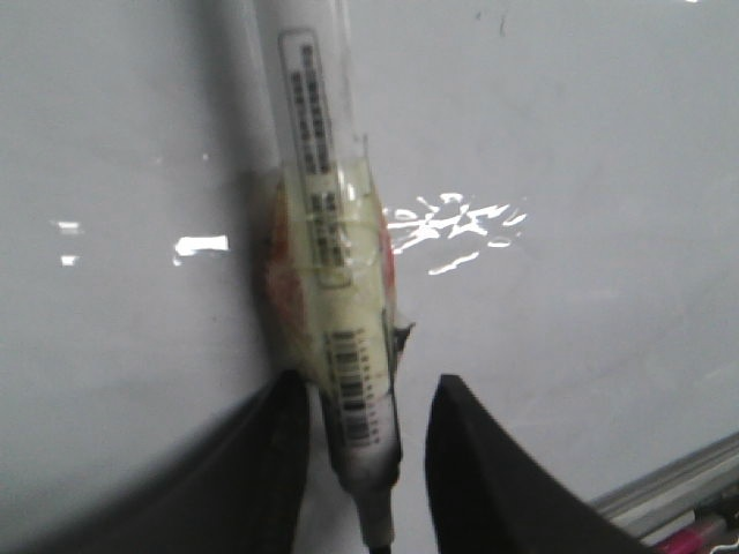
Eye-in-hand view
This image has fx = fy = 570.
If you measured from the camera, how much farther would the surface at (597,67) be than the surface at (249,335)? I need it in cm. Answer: The surface at (597,67) is farther from the camera than the surface at (249,335) by 4.6 cm.
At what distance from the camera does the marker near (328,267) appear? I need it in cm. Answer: The marker near (328,267) has a depth from the camera of 9.7 cm.
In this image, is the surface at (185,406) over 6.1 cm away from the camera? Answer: yes
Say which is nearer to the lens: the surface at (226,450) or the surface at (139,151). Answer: Weighing the surface at (226,450) against the surface at (139,151) for camera distance, the nearer is the surface at (226,450).
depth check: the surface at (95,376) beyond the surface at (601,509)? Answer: no
